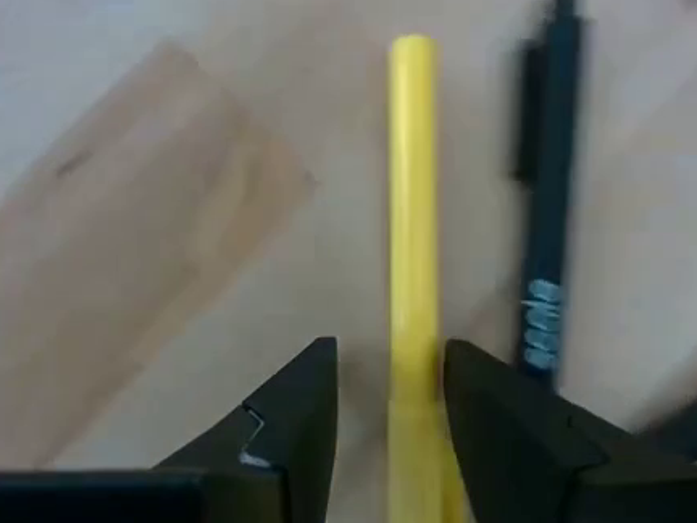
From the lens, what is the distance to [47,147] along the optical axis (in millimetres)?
100

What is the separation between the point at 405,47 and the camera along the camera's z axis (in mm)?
105

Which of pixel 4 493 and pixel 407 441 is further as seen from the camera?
pixel 407 441

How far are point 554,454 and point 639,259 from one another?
2.95 inches

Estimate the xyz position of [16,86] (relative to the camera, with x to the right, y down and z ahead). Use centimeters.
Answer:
(-6.4, -3.4, 10.0)

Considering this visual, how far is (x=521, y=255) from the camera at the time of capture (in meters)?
0.113

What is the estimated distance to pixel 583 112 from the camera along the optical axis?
0.382ft

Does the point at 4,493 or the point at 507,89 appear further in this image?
the point at 507,89

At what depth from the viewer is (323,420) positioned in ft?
0.267

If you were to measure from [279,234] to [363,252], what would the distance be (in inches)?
0.70

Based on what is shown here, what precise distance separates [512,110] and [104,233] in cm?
8.9

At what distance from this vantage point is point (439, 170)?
11.1 cm

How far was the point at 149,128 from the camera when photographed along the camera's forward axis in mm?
103

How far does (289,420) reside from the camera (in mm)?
69

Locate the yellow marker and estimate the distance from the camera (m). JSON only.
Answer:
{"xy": [413, 217], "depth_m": 0.103}

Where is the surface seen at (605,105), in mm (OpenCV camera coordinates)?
(58, -35, 117)

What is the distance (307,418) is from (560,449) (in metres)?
0.032

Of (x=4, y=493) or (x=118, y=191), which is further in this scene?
(x=118, y=191)
